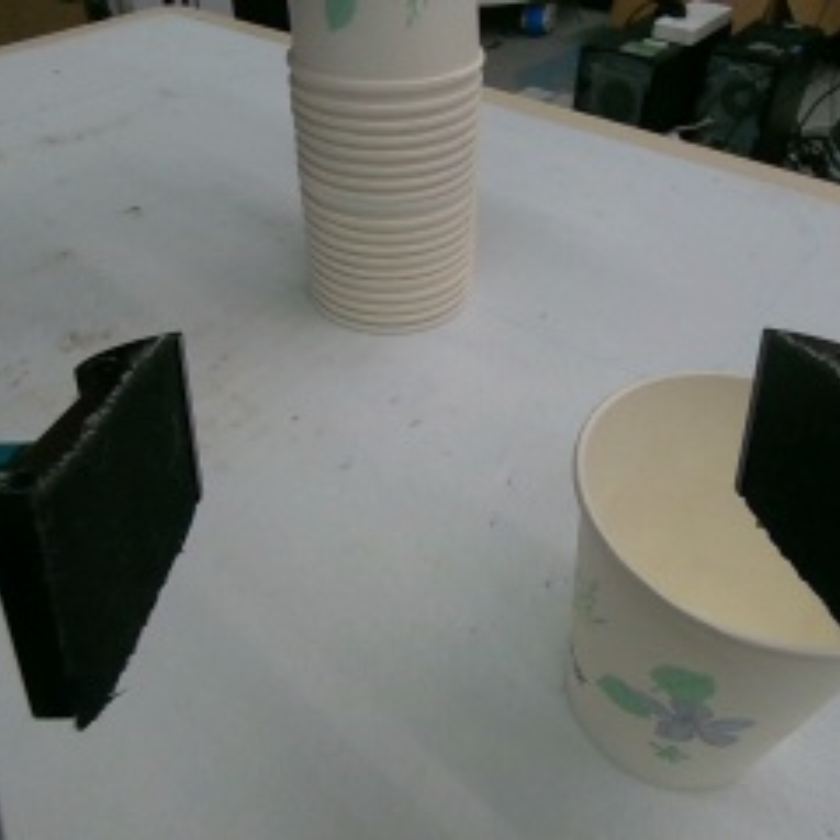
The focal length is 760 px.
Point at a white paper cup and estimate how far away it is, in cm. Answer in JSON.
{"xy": [715, 656], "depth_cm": 13.3}
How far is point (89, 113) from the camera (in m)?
0.503
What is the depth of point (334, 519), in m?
0.245
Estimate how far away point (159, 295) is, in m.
0.341
